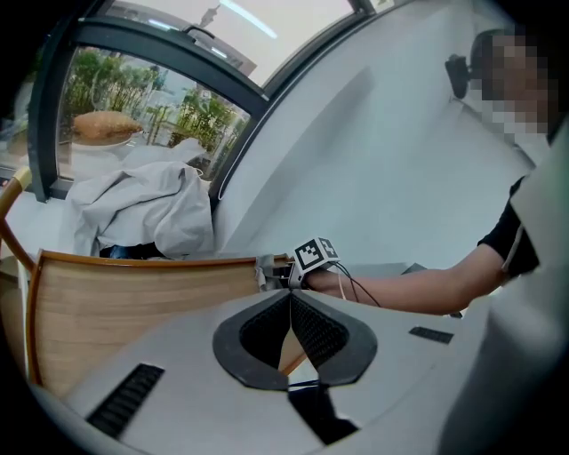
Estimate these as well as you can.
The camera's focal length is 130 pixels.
Relative to the camera, the spot at 289,283 sits at a depth of 286 mm.
Relative to the camera, the spot at 384,244 sits at a depth of 944 mm.
Relative to the camera, the spot at 294,270 sits at a depth of 288 mm.
